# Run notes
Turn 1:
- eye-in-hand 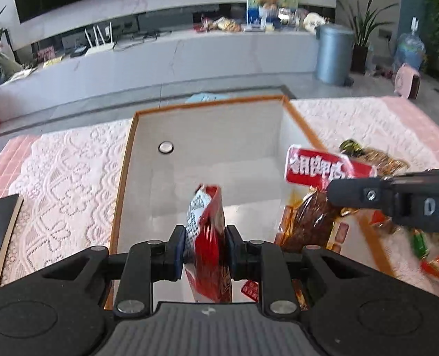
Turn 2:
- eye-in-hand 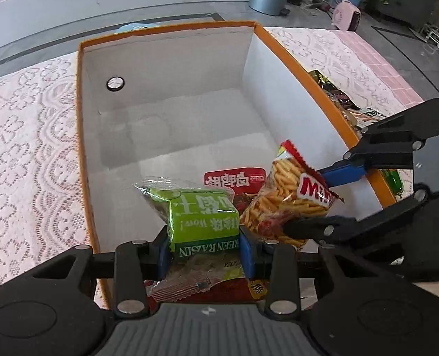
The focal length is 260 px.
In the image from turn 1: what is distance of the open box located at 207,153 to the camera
410 mm
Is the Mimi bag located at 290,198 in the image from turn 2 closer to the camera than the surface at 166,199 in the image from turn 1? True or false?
true
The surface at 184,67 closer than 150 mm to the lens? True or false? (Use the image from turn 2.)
false
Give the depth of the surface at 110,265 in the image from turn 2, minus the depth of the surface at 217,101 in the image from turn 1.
-264 mm
